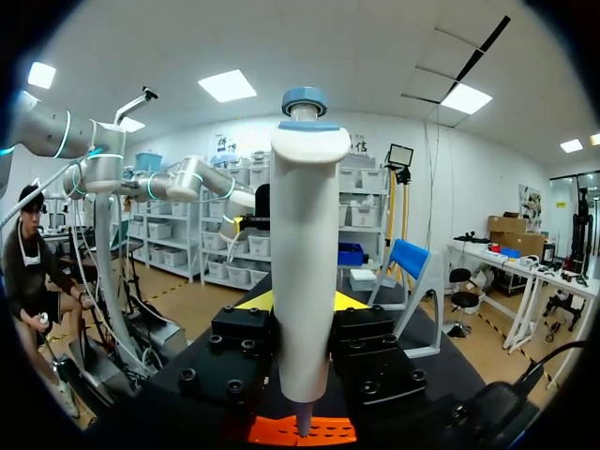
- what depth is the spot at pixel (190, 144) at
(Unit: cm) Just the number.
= 301.0
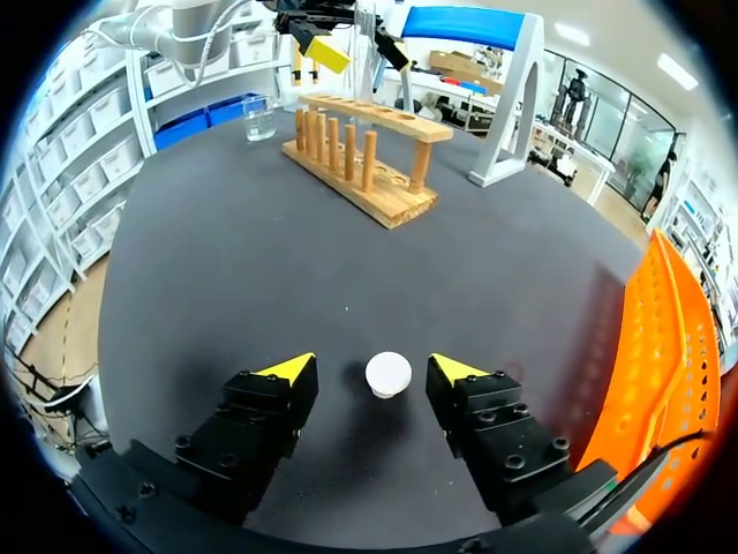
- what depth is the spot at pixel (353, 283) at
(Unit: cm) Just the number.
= 17.3
